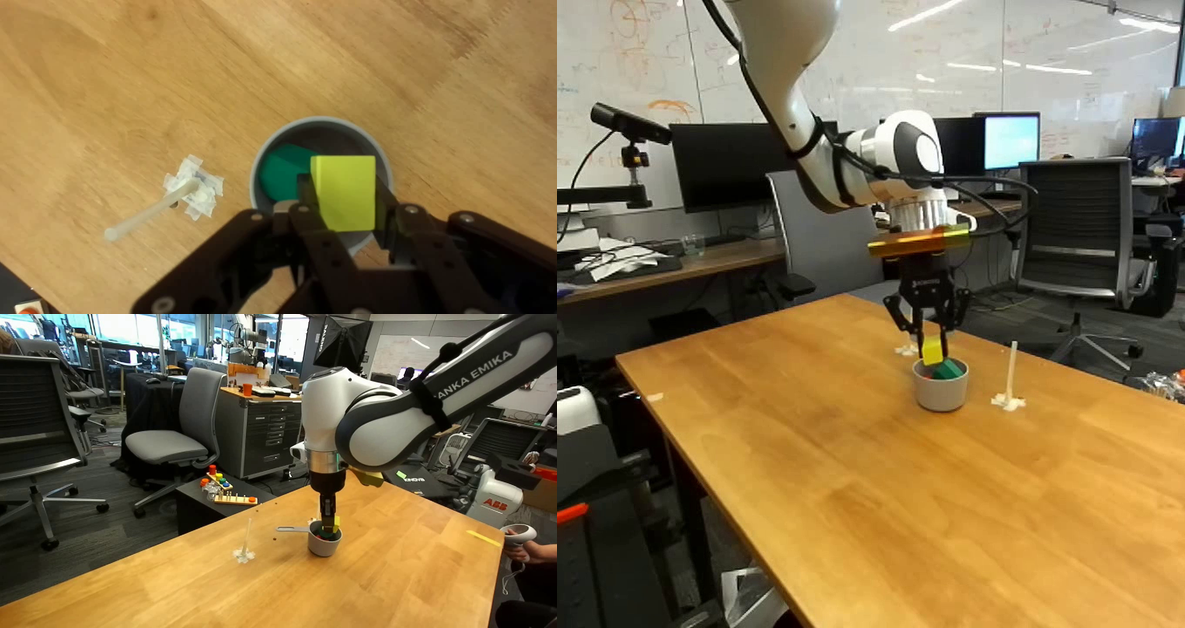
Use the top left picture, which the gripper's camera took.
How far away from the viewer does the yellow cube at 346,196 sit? 15.1 cm.
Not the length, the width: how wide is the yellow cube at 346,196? 2.8 cm.
